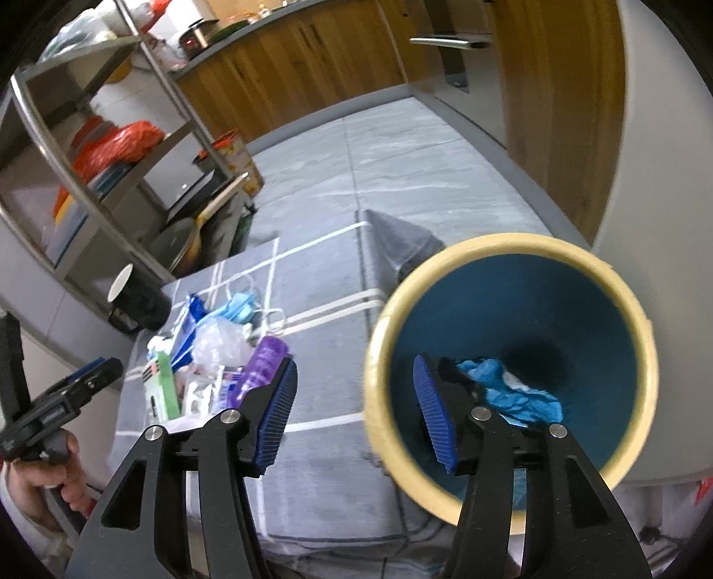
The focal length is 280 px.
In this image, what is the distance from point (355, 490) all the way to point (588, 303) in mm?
281

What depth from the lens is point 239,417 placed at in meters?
0.07

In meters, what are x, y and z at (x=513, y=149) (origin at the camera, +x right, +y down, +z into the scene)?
(0.381, -0.354, 0.522)

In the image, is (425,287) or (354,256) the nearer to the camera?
(425,287)

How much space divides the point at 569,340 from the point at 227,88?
1.81m

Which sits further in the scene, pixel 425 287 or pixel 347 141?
pixel 347 141

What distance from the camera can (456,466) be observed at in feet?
0.20

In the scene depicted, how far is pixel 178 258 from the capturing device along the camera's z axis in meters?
0.56

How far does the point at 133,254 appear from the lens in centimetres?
41.5

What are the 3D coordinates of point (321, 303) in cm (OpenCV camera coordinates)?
(-4.0, 1.0, 31.2)

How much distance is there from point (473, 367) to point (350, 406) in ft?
0.73

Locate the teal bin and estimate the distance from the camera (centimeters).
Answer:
(593, 285), 18.9 centimeters

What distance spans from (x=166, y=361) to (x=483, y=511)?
1.136 feet

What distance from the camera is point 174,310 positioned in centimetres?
42.6

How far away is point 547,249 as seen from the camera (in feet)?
0.71

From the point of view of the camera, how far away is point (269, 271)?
38.2cm

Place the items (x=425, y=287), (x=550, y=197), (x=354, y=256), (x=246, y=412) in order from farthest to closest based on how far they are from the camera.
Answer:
(x=550, y=197), (x=354, y=256), (x=425, y=287), (x=246, y=412)

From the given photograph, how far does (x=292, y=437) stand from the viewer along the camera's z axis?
23.0cm
